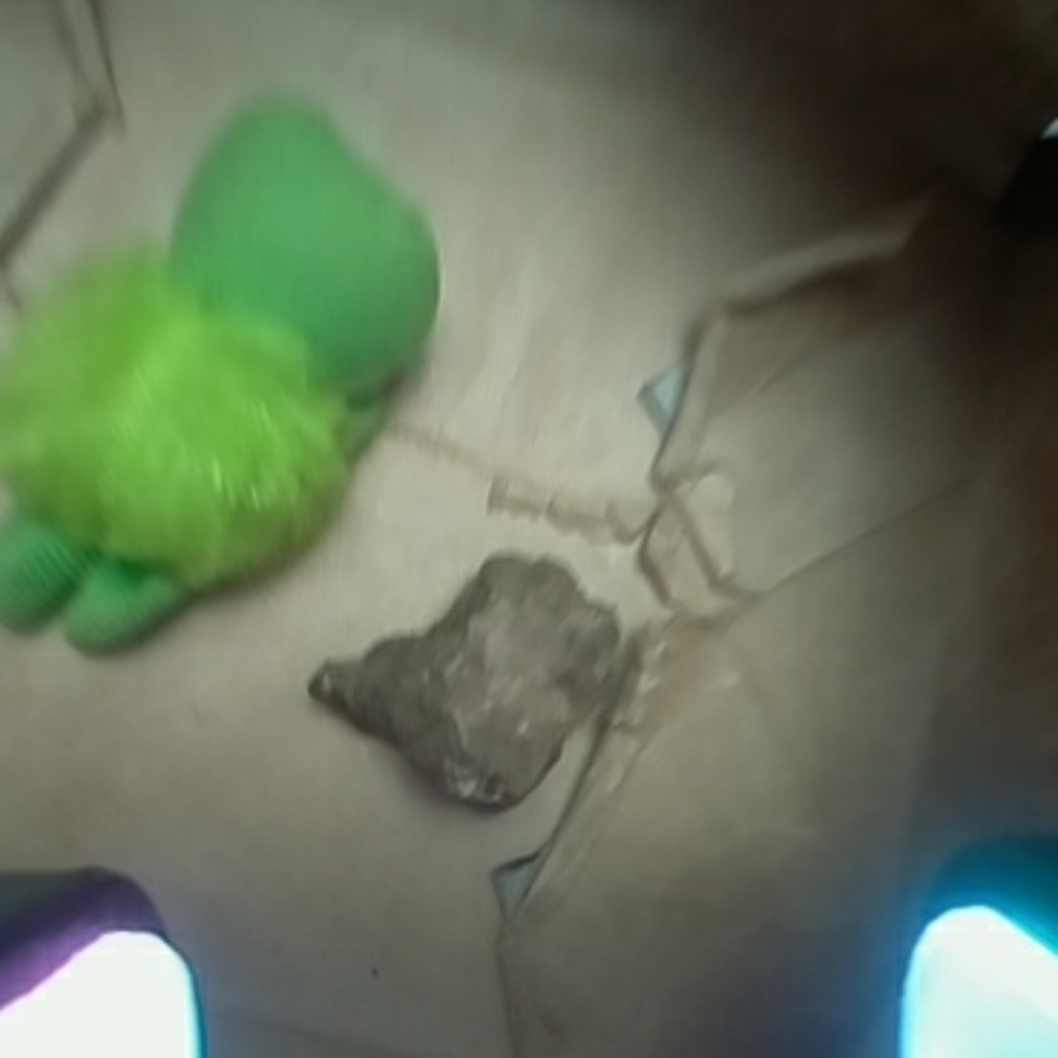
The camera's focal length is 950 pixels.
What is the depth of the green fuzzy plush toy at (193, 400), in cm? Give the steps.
True size ≈ 4.4 cm
Endpoints: (77, 273), (316, 533)
Apparent size = √((316 - 77)² + (533 - 273)²) = 353 px
Distance from the camera = focal length × true size / apparent size = 950 × 4.4 / 353 = 11.8 cm
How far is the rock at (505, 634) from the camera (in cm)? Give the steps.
True size ≈ 3.6 cm
Endpoints: (404, 754), (562, 568)
Apparent size = √((562 - 404)² + (754 - 568)²) = 244 px
Distance from the camera = focal length × true size / apparent size = 950 × 3.6 / 244 = 14.0 cm
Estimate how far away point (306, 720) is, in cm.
14.0
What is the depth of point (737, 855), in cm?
14.7
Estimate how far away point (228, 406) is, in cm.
11.3
